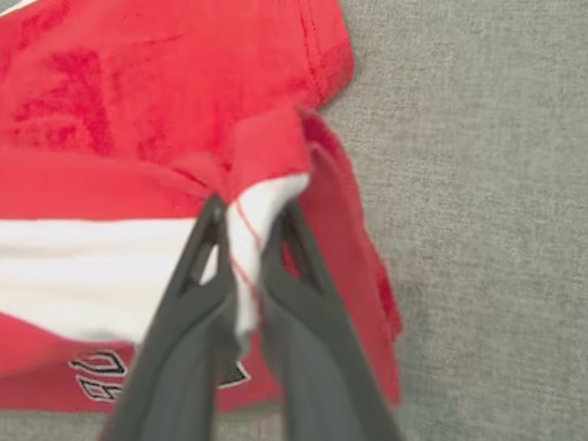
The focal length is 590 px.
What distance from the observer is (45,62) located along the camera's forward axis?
0.893ft

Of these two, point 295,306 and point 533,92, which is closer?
point 295,306

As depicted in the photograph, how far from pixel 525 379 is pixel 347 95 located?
0.392 ft

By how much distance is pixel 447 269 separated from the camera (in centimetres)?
21.2

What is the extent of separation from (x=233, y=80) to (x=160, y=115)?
0.115ft

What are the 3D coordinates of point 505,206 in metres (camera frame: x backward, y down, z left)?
(-0.214, -0.005, -0.072)

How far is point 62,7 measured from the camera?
29.1cm

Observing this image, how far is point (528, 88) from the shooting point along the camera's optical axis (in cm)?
22.4

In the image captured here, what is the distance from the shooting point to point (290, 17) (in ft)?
0.834

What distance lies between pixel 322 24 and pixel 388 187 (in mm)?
77

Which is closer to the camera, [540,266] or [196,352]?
[196,352]

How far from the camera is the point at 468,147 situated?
0.731ft

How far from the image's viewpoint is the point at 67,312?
0.153m

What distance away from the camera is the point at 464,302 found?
208 millimetres

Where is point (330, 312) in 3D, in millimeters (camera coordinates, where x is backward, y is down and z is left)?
(-80, 12, -5)

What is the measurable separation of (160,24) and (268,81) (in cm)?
6.6

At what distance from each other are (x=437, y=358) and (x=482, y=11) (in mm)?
136

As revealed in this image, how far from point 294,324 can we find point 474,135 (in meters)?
0.167

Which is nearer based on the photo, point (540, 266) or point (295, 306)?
point (295, 306)

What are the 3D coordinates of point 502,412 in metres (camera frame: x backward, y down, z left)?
(-0.197, 0.059, -0.064)

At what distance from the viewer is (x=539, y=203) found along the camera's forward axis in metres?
0.211
